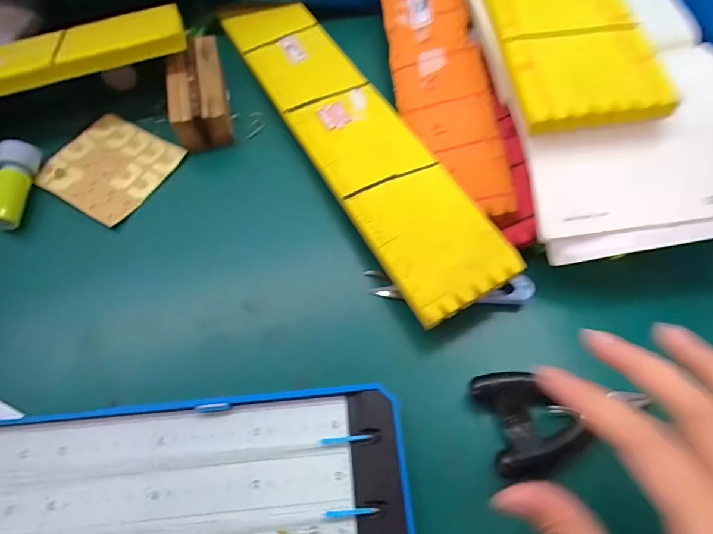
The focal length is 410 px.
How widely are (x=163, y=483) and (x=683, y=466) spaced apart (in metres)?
0.233

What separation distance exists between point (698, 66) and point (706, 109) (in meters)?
0.032

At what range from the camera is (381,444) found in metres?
0.215

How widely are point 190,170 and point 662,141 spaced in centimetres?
31.4

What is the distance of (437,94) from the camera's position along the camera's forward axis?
1.004 ft

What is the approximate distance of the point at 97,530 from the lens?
199 mm

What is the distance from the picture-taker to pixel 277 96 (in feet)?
1.026

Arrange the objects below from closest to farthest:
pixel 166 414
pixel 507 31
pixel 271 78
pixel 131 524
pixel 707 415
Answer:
1. pixel 707 415
2. pixel 131 524
3. pixel 166 414
4. pixel 507 31
5. pixel 271 78

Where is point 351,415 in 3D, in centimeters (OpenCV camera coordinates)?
(-0.3, 8.3, 22.5)

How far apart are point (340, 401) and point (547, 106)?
0.207 metres

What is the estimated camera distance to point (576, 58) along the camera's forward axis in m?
0.249

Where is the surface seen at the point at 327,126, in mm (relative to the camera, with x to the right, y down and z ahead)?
(-21, -102, 294)

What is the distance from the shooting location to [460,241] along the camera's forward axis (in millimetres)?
244

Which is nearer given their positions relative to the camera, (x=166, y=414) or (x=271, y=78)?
(x=166, y=414)

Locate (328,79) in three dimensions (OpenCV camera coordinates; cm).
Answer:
(-2.2, -14.8, 31.8)

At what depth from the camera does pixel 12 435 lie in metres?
0.219

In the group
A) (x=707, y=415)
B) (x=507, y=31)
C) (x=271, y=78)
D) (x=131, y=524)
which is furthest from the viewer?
(x=271, y=78)

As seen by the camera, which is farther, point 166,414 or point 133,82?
point 133,82

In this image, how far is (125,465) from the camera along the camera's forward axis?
0.702ft

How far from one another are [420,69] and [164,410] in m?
0.296

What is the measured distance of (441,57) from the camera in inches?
12.49

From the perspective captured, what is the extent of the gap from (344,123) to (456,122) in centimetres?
8.1

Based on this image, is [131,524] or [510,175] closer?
[131,524]
